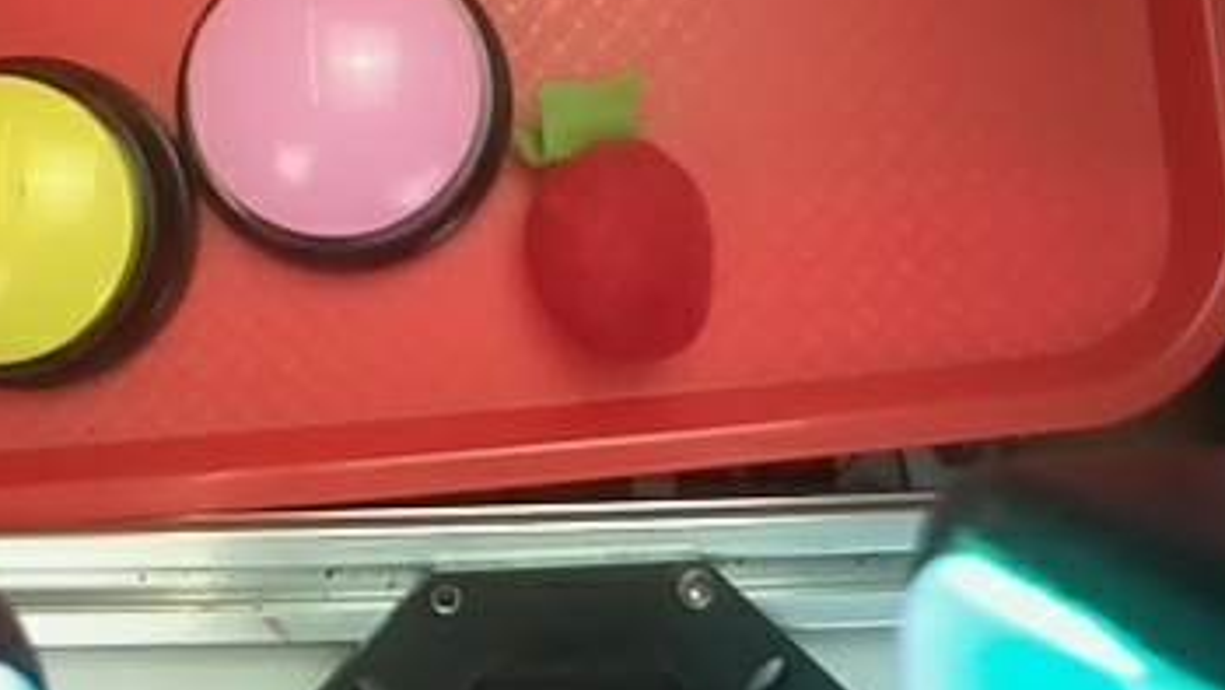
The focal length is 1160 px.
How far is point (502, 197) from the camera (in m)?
0.303
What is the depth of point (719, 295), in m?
0.304
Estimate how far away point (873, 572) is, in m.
0.294
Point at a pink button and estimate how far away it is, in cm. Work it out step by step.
Pixel: (341, 96)
Edges: (180, 101), (509, 101)
Apparent span = 509 - 180 = 329 px
Real span ≈ 8.1 cm
Distance from the camera = focal length × real span / apparent span = 1160 × 8.1 / 329 = 28.6 cm
